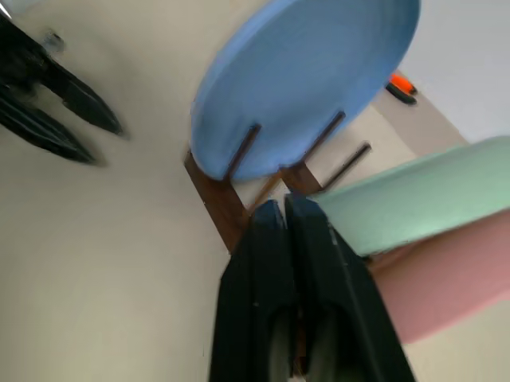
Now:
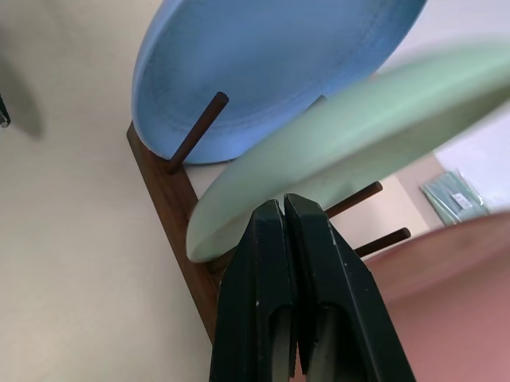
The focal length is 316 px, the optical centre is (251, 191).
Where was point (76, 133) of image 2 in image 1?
[143, 164]
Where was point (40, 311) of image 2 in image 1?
[133, 302]
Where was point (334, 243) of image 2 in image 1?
on the gripper
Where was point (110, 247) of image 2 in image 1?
[178, 252]
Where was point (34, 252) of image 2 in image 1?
[124, 258]
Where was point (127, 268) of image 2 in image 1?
[192, 268]
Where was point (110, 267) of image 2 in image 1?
[180, 267]
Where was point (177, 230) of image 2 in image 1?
[229, 234]
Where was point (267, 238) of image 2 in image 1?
on the gripper
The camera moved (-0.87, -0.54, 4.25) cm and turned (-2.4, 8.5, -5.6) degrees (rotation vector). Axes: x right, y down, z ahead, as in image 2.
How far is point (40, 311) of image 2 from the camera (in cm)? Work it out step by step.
Same point in image 1: (133, 302)
Lens distortion: small
With the camera's turn undone = (133, 302) rotated by (2.4, -8.5, 5.6) degrees = (68, 280)
Parallax in y = 280 - 311 = -31 px
Pixels from centre = 280 - 191 = 89 px
Depth = (focal length · move down - pixels from centre · move ahead) / parallax = (316 · (-0.54) - 89 · 4.25) / (-31) = (-170.64 - 378.25) / (-31) = -548.89 / (-31) = 17.7 cm
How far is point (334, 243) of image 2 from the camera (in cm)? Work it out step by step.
Same point in image 1: it moves with the camera, so can't triangulate
Depth by eye ≈ 6.8 cm
